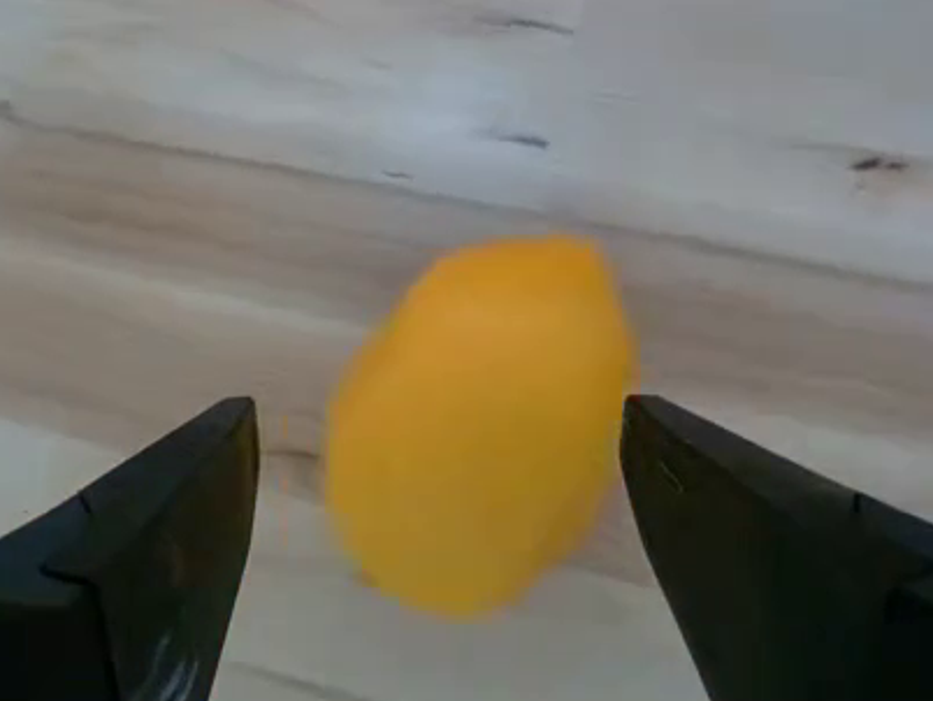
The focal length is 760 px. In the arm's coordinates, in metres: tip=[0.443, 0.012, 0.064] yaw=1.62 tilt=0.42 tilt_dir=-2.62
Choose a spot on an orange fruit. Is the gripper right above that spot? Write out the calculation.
Orange fruit: at (472, 416)
Where the gripper would land: (457, 413)
Gap right in the image: about 0.003 m
Gap up in the image: about 0.000 m
Image right, in the arm's axes = (cos(yaw), sin(yaw)) = (cos(1.62), sin(1.62)) = (-0.049, 0.999)
Image up, in the arm's axes = (-sin(yaw), cos(yaw)) = (-0.999, -0.049)
Move = gap right * image right + gap up * image up = 0.003 * (-0.049, 0.999) + 0.000 * (-0.999, -0.049) = (0.000, 0.003) m
Target = tip + move = (0.443, 0.012) + (0.000, 0.003) = (0.443, 0.015) m
Length of the move = sqrt(0.000^2 + 0.003^2) = 0.003 m
Lined up (within 0.02 m)? 0.003 < 0.02, so yes
